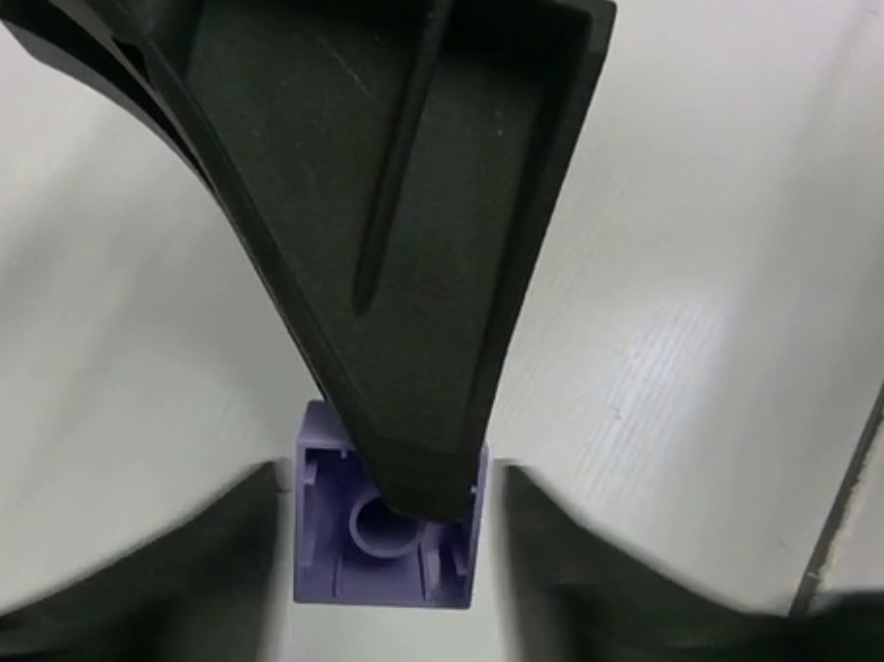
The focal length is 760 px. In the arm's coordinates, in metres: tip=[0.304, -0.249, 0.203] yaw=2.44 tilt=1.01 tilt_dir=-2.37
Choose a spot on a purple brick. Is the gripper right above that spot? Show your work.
Purple brick: at (348, 550)
Going straight down, the gripper lands at: (388, 481)
Gap right in the image: about -0.008 m
Gap up in the image: about -0.012 m
Image right, in the arm's axes = (cos(yaw), sin(yaw)) = (cos(2.44), sin(2.44)) = (-0.764, 0.645)
Image up, in the arm's axes = (-sin(yaw), cos(yaw)) = (-0.645, -0.764)
Move = gap right * image right + gap up * image up = -0.008 * (-0.764, 0.645) + (-0.012) * (-0.645, -0.764) = (0.014, 0.004) m
Target = tip + move = (0.304, -0.249) + (0.014, 0.004) = (0.318, -0.245) m
Distance to move = sqrt(0.014^2 + 0.004^2) = 0.015 m
Lined up (within 0.02 m)? 0.015 < 0.02, so yes
